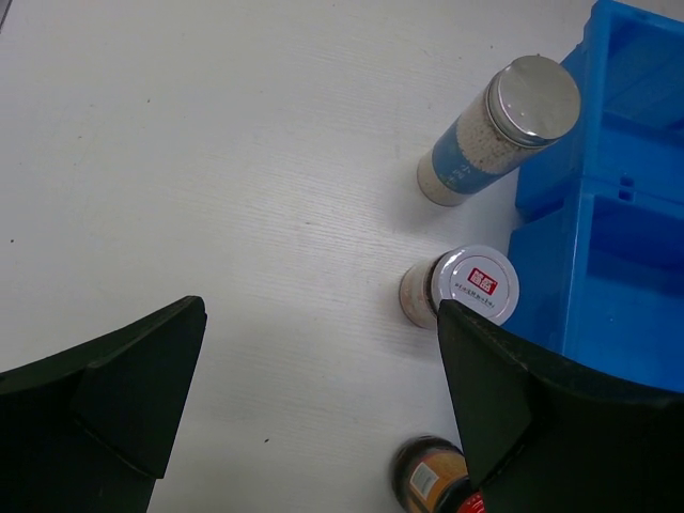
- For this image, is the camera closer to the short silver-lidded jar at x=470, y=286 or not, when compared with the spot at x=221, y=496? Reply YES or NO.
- YES
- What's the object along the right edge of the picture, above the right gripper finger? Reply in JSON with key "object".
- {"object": "blue plastic bins"}
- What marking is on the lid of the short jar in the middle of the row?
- red rectangular logo with small text below
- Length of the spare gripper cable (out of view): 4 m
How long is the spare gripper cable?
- The spare gripper cable is 4 m long.
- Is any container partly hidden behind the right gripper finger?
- yes, it is
